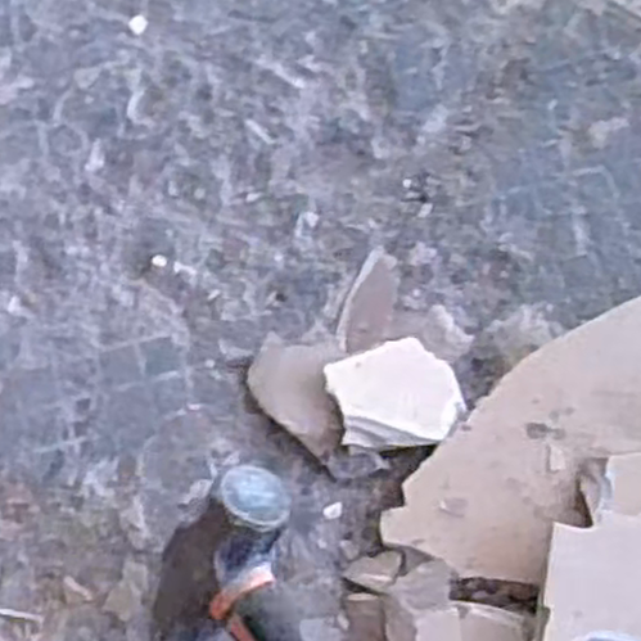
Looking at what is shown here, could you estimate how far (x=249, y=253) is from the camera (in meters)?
0.565

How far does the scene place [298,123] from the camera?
0.574m

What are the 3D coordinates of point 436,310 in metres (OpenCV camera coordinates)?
(0.065, -0.006, 0.557)

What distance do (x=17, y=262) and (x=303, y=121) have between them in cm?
17.7

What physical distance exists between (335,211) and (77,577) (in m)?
0.244

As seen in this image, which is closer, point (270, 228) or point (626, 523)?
point (626, 523)

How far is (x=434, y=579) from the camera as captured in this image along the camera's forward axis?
51.2 cm

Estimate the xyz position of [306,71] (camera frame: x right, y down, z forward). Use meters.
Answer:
(-0.008, -0.141, 0.577)

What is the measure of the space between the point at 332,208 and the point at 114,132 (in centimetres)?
12.7

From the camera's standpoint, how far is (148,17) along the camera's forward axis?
583 millimetres

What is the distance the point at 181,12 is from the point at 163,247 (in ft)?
0.445

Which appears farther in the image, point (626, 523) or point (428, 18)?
point (428, 18)

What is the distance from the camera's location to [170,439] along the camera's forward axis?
54.8 centimetres

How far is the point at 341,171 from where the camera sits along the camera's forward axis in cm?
57.3

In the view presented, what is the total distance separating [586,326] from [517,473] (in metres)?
0.089

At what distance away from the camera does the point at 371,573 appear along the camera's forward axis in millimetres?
534

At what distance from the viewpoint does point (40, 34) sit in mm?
581

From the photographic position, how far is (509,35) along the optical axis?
579mm

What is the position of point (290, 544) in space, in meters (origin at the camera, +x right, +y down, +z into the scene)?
(-0.016, 0.121, 0.540)

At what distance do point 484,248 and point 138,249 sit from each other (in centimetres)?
19.4
